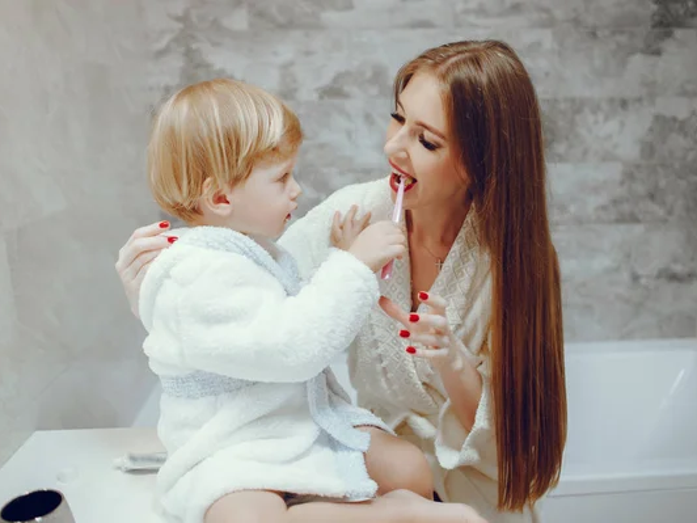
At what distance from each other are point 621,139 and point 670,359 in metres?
0.73

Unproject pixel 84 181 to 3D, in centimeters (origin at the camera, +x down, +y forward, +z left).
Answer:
(-15, 126, 51)

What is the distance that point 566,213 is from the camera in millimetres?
1994

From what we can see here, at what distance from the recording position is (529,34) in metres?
1.87

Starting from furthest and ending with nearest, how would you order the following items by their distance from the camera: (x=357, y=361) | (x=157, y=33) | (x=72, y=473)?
(x=157, y=33)
(x=357, y=361)
(x=72, y=473)

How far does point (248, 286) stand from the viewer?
756 mm

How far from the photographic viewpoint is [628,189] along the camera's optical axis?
1991 millimetres

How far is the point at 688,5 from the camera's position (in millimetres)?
1873

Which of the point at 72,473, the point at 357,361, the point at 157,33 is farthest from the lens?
the point at 157,33

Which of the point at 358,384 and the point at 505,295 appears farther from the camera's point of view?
the point at 358,384

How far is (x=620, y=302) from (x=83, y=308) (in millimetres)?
1635

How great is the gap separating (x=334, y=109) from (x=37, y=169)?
1007 mm

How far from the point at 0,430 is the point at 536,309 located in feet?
2.76

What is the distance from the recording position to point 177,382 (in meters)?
0.81

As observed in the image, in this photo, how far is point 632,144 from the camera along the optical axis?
1.96 m

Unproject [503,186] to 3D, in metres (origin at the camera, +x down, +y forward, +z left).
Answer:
(-0.12, 1.01, -0.24)

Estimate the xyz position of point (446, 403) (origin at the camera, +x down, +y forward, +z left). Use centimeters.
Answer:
(26, 116, -18)

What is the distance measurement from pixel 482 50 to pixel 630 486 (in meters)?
0.93

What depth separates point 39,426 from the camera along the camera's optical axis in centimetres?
107

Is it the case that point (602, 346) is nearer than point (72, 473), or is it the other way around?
point (72, 473)

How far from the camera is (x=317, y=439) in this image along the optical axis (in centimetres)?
82

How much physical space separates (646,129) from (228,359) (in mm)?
1693

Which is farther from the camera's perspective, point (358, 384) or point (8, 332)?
point (358, 384)
